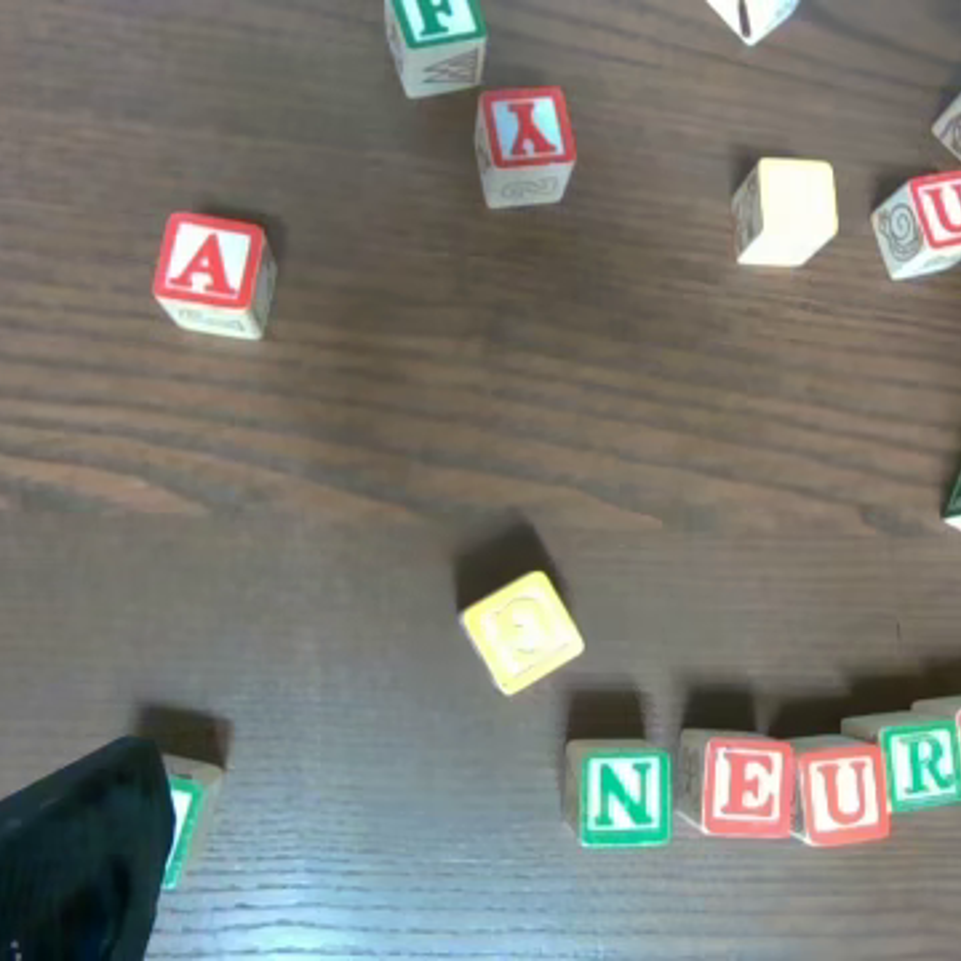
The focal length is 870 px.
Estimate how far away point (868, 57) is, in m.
0.375
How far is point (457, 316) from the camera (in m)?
0.322
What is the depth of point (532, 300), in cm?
32.9
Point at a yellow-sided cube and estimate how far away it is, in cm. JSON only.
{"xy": [519, 625], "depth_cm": 27.9}
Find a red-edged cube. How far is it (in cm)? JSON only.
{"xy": [732, 764], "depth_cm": 28.5}
